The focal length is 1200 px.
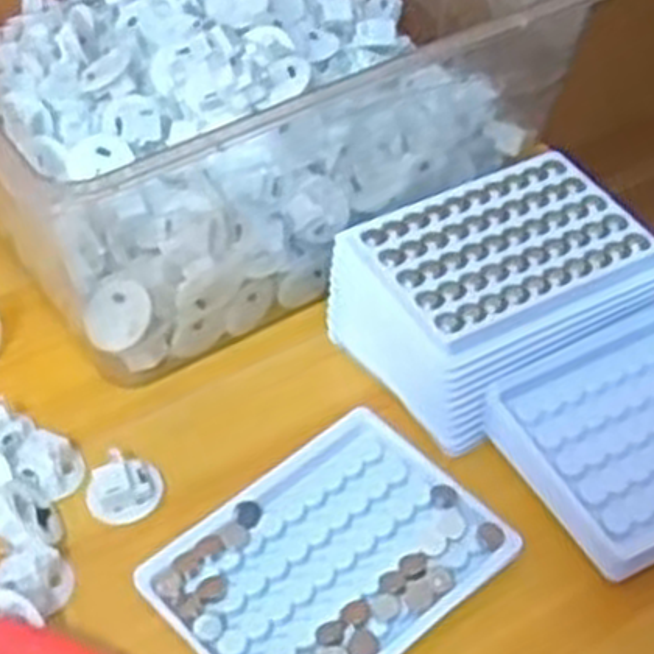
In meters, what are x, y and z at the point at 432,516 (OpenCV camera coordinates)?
(0.044, 0.079, 0.506)

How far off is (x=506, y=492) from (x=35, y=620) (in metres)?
0.203

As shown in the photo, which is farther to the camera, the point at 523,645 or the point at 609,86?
the point at 609,86

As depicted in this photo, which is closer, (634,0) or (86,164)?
(86,164)

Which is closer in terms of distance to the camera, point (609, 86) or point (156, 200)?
point (156, 200)

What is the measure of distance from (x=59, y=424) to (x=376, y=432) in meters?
0.145

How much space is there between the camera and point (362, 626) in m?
0.471

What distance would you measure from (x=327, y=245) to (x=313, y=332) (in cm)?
4.6

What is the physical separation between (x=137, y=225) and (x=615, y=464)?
0.241m

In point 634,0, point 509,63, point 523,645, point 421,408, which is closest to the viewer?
point 523,645

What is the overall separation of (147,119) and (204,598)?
0.240 meters

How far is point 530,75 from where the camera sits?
0.598 metres

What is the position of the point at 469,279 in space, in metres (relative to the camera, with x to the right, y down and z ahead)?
(0.063, -0.021, 0.532)

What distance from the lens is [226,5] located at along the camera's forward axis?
63.3 centimetres

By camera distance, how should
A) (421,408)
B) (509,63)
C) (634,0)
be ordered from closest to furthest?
(421,408), (509,63), (634,0)

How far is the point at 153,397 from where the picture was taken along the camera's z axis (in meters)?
0.564

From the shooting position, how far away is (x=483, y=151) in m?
0.616

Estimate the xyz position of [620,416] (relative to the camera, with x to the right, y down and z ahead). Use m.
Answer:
(0.127, 0.039, 0.523)

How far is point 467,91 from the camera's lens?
2.014 feet

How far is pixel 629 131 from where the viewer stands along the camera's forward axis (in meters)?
1.165

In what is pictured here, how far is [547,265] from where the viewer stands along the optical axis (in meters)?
0.537

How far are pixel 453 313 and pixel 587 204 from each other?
0.096 meters

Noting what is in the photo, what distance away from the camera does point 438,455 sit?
0.538m
